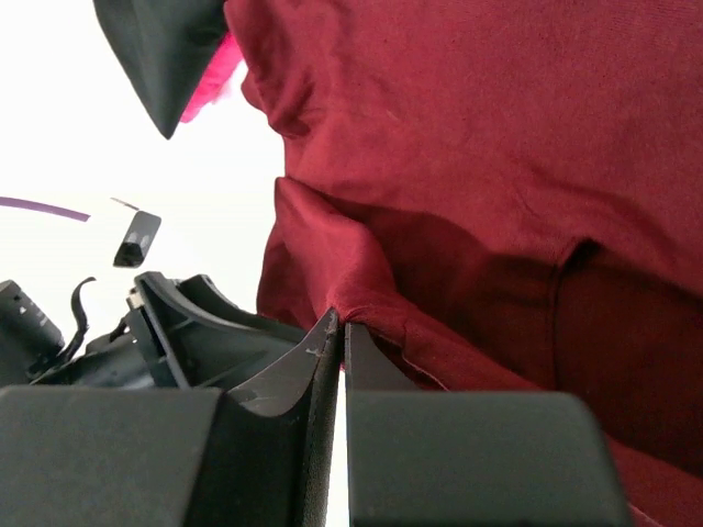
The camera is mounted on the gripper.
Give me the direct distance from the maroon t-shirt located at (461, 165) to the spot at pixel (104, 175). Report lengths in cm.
They're about 43.8 centimetres apart.
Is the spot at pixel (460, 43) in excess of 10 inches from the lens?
No
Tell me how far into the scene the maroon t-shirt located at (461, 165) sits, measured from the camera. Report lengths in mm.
Roughly 191 millimetres from the viewpoint.
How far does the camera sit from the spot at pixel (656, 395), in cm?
Around 14.2 centimetres.
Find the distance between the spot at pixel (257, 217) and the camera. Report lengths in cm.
Around 38.2 centimetres.
